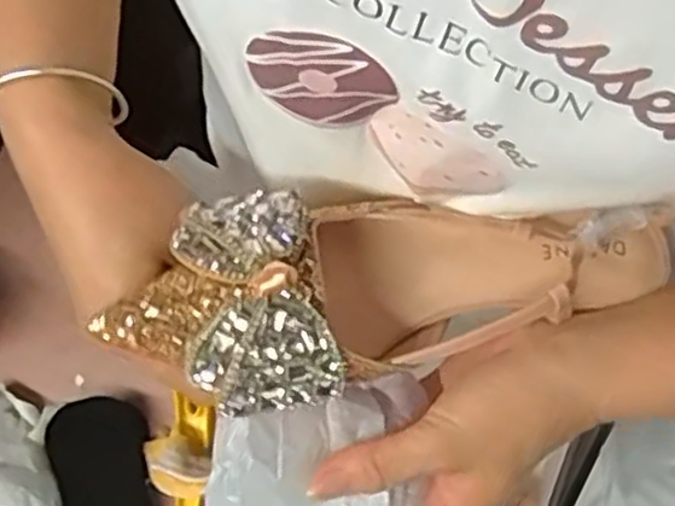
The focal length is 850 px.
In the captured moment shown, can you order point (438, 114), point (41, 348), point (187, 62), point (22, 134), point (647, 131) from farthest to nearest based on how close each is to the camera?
point (41, 348) → point (187, 62) → point (22, 134) → point (438, 114) → point (647, 131)

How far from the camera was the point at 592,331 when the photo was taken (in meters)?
0.345

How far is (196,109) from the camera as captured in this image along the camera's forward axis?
59.5 cm

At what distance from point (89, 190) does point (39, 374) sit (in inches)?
13.96

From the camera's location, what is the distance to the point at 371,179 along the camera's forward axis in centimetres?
36.5

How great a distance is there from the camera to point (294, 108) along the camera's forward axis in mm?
325

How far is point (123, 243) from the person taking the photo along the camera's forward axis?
1.111 ft

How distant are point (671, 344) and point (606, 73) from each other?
139 millimetres

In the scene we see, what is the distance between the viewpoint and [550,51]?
0.249 meters

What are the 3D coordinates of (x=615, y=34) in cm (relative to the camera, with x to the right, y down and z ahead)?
(7.8, -6.1, 23.6)

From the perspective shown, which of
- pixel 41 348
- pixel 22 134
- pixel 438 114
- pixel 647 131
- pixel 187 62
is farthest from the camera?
pixel 41 348

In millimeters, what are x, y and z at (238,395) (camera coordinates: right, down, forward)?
(-36, 53, 312)

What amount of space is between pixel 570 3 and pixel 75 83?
20.7 centimetres

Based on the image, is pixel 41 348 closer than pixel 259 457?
No

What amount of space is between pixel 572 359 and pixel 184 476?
330 millimetres

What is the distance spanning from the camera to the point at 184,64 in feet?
1.918

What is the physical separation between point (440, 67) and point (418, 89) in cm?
1.5

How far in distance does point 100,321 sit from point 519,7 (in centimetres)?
18.1

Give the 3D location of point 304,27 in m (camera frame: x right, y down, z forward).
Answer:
(-0.010, -0.073, 0.282)

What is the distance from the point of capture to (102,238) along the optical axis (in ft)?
1.102

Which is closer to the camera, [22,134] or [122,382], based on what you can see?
[22,134]

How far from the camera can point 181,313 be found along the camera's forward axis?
0.317 meters
